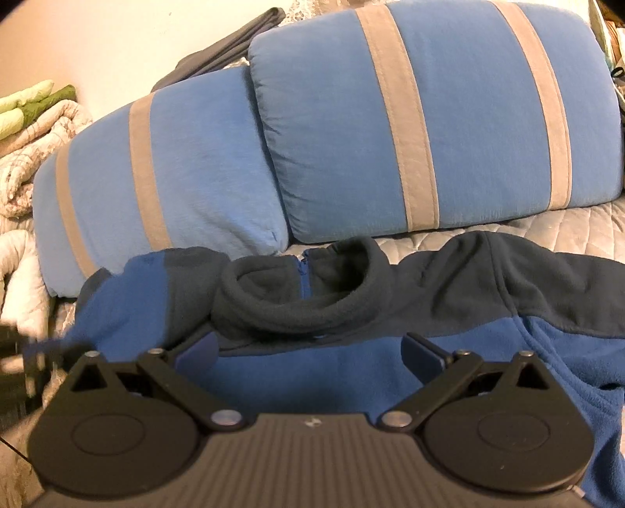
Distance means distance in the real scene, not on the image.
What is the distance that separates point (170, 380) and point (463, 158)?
361 millimetres

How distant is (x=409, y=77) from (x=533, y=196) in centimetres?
22.7

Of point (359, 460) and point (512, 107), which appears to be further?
point (512, 107)

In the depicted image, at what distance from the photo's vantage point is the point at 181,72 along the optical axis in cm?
41.9

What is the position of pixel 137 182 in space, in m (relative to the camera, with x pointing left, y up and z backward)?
(0.264, 0.121, -0.376)

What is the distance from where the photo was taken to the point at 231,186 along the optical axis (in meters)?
0.375

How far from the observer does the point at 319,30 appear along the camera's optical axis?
291 millimetres

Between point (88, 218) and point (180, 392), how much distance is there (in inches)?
19.61

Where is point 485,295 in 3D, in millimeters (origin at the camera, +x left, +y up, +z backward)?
(-171, -33, -245)

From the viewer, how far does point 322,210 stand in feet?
1.231

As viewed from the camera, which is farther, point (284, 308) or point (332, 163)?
point (332, 163)

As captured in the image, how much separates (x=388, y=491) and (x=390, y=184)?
34.0 centimetres

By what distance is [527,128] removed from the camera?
0.263m

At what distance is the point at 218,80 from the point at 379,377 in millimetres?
441

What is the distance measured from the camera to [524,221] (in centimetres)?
31.4

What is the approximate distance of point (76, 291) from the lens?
460mm

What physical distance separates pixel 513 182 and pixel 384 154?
17.8 cm

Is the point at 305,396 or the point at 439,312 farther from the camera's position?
the point at 439,312

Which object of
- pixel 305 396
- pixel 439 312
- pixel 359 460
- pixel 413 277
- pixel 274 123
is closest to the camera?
pixel 359 460

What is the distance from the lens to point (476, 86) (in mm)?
262

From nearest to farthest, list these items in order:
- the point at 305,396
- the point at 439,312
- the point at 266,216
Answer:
the point at 305,396 < the point at 439,312 < the point at 266,216

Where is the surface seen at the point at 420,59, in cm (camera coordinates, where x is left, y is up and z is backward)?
(-13.2, 24.4, -26.8)

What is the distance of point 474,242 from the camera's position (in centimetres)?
27.5
